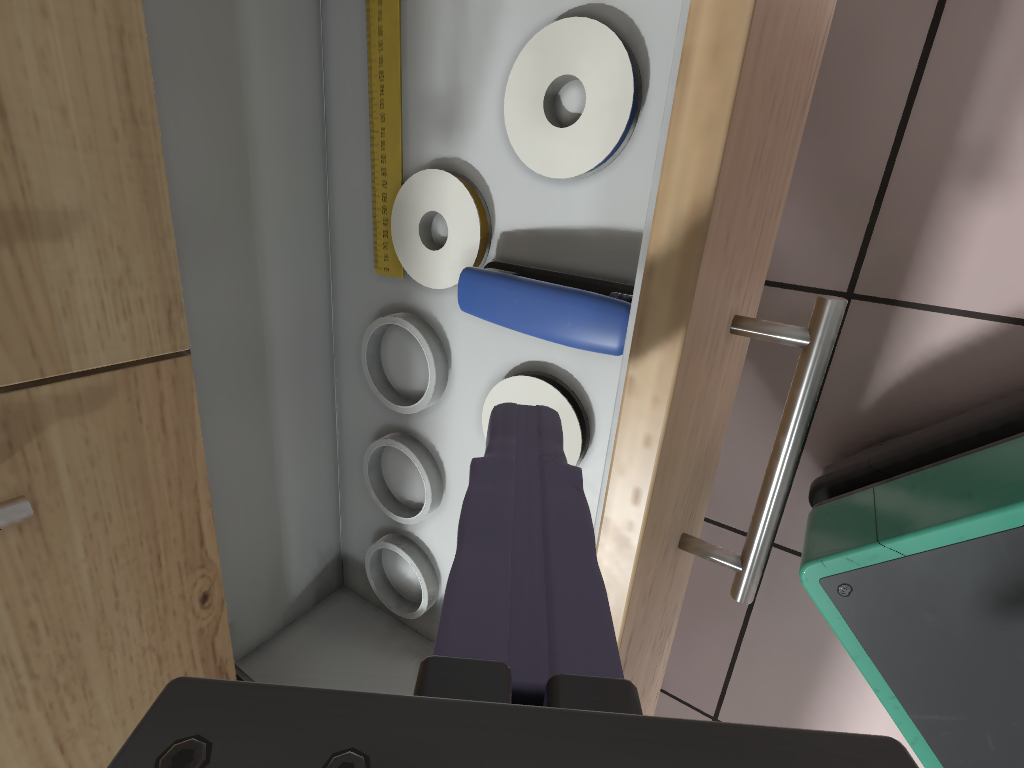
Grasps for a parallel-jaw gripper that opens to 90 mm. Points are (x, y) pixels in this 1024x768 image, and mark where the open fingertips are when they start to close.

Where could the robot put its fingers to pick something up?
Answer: [[387, 302], [399, 336]]

